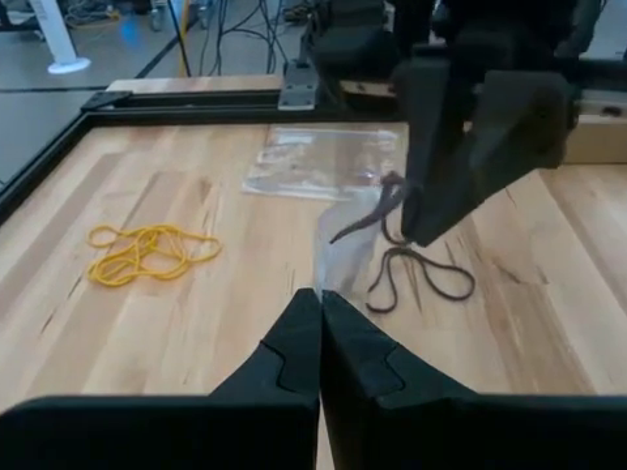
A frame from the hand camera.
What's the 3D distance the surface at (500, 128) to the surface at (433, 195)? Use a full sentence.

The Euclidean distance from the surface at (500, 128) to the surface at (433, 195) measures 0.037 meters.

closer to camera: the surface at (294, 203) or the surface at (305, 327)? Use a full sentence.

Between the surface at (294, 203) and the surface at (305, 327), the lens is nearest to the surface at (305, 327).

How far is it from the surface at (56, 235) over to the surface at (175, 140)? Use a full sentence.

The distance of the surface at (56, 235) from the surface at (175, 140) is about 0.211 meters.

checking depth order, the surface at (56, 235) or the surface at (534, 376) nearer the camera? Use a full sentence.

For the surface at (56, 235) versus the surface at (534, 376), closer to the camera is the surface at (534, 376).

